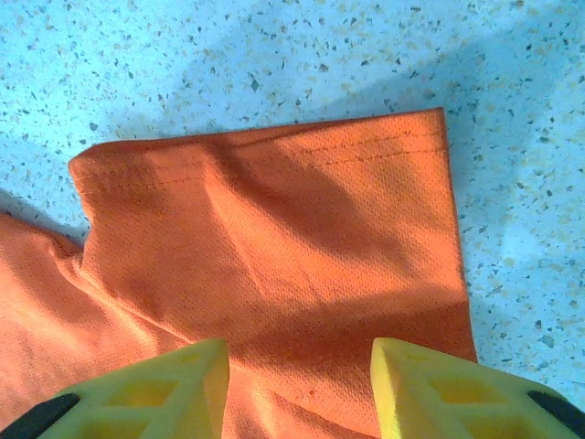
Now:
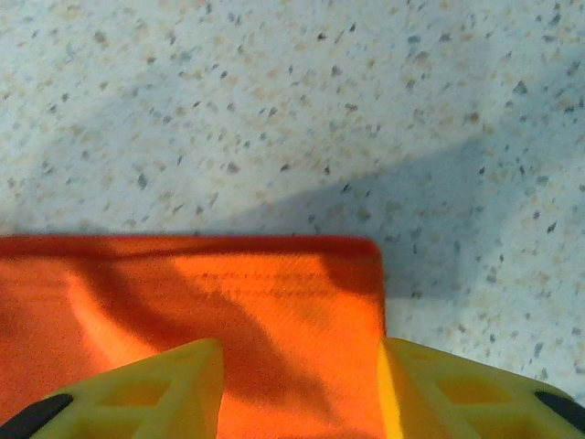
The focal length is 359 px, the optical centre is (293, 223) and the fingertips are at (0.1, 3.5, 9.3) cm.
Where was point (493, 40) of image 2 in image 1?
out of view
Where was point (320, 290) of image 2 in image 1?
[396, 151]
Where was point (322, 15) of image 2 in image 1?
out of view
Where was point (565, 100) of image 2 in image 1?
out of view
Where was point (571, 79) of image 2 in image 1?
out of view
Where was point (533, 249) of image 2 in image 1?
[581, 108]
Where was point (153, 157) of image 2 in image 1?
[262, 66]
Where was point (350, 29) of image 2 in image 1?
out of view
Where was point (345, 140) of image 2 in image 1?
[411, 36]
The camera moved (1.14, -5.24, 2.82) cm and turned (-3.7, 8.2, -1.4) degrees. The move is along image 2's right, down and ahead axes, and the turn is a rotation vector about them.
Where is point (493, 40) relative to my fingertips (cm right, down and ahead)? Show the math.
In image 1: out of view, so can't triangulate
Depth by eye ≈ 9.5 cm
Right of the camera = (x − centre x) × depth / focal length = (493 − 293) × 9.5 / 359 = 5.3 cm
Down from the camera = (y − centre y) × depth / focal length = (40 − 223) × 9.5 / 359 = -4.8 cm
Offset = (right, down, depth) − fingertips = (5.3, -4.8, 9.5) − (0.1, 3.5, 9.3) = (5.2, -8.3, 0.2) cm
Is that point where the fingertips would close? no
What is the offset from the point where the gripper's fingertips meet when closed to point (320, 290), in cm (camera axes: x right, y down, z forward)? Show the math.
In image 1: (396, 151)
Lens distortion: small
Without the rotation = (396, 151) rotated by (3.7, -8.2, 1.4) degrees = (345, 131)
Parallax in y = 131 − 290 = -159 px
Pixels from centre = 131 − 223 = -92 px
Depth = (focal length × move down − pixels from centre × move ahead) / parallax = (359 × (-5.24) − (-92) × 2.82) / (-159) = (-1881.16 − (-259.44)) / (-159) = -1621.72 / (-159) = 10.2 cm
Right of the camera = (x − centre x) × depth / focal length = (320 − 293) × 10.2 / 359 = 0.8 cm
Down from the camera = (y − centre y) × depth / focal length = (290 − 223) × 10.2 / 359 = 1.9 cm
Offset = (right, down, depth) − fingertips = (0.8, 1.9, 10.2) − (0.1, 3.5, 9.3) = (0.7, -1.6, 0.9) cm
Is that point where the fingertips would close? maybe
